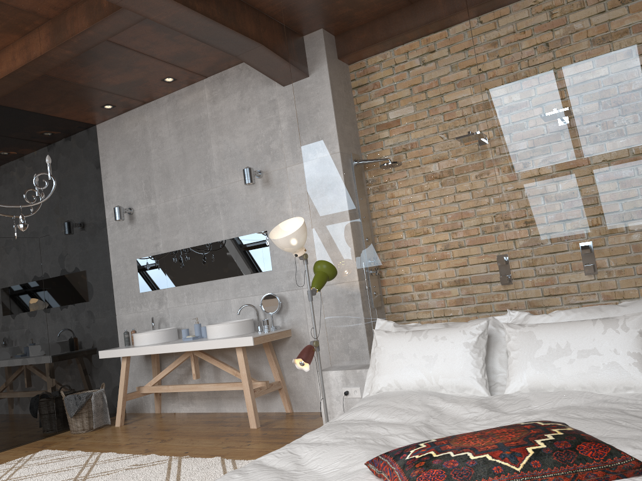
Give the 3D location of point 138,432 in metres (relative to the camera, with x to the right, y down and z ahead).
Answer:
(-1.69, 1.77, 5.13)

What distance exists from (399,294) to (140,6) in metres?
2.59

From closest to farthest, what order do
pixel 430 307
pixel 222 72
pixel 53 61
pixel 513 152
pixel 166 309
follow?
pixel 513 152
pixel 430 307
pixel 53 61
pixel 222 72
pixel 166 309

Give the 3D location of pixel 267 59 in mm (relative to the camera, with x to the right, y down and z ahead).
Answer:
(-450, -1520, 4672)

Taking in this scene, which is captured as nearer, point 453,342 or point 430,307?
point 453,342

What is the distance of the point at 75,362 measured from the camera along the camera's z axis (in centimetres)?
586

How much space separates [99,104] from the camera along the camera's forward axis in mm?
5986

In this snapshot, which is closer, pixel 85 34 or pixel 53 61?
pixel 85 34

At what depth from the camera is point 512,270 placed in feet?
11.4

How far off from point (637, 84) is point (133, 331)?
5032 millimetres

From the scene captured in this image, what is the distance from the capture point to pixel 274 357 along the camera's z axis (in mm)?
5123

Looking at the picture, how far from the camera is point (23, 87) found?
17.4 ft

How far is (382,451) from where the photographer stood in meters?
2.18

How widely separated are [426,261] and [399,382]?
0.93 m

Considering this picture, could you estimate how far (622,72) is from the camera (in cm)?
315

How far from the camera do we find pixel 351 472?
200 centimetres

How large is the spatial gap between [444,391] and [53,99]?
4.85 metres

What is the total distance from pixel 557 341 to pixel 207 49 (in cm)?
387

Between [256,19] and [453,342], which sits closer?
[453,342]

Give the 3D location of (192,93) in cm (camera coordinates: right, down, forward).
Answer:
(-134, -152, 577)

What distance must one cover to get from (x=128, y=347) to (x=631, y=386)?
4561 millimetres

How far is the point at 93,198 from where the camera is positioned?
6.38 m

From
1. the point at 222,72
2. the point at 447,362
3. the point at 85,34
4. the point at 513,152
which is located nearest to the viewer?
the point at 447,362
